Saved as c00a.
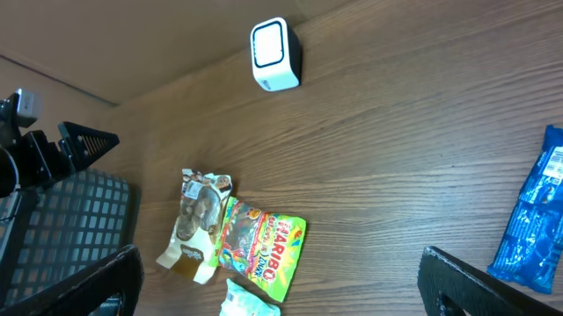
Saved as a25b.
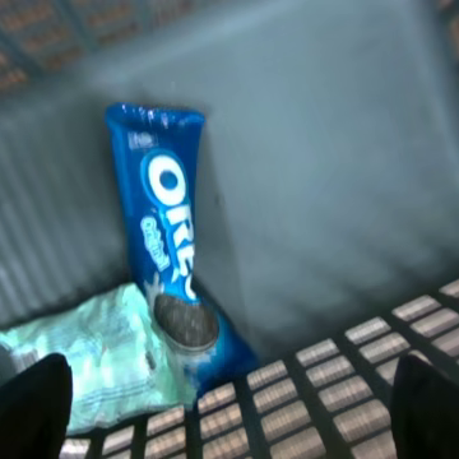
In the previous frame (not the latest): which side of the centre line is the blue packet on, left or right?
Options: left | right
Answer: right
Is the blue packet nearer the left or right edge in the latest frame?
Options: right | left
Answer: left
